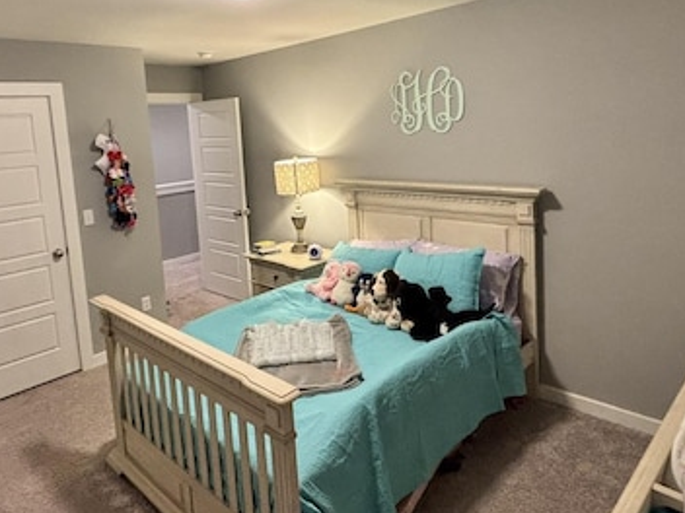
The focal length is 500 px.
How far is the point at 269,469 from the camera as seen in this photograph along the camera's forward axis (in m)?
1.74

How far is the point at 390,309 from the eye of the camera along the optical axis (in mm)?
2733

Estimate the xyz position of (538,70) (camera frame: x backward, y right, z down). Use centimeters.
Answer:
(-262, 104, -101)

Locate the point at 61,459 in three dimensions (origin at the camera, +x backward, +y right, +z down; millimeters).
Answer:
(-2745, -1475, 1026)

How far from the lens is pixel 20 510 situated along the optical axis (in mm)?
2410

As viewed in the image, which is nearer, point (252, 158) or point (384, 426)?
point (384, 426)

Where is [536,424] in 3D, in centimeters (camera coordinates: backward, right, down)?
(-290, 102, 85)

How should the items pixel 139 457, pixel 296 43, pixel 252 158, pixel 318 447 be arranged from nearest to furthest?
pixel 318 447, pixel 139 457, pixel 296 43, pixel 252 158

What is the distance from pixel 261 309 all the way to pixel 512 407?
1521 mm

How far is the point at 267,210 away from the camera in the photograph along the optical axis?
4.56 metres

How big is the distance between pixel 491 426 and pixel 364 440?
4.03 ft

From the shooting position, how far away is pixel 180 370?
2.00 meters

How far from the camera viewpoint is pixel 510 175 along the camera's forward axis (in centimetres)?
286

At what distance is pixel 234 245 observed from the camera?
191 inches

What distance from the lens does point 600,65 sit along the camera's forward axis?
2419 mm

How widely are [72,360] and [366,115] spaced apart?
2.74m

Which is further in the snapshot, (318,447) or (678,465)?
(318,447)

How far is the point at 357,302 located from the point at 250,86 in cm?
244

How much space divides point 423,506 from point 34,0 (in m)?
2.91

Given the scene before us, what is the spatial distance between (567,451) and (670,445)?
138 cm

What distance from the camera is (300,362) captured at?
2302 mm

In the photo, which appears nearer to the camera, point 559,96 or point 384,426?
point 384,426

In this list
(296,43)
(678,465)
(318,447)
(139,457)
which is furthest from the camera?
(296,43)
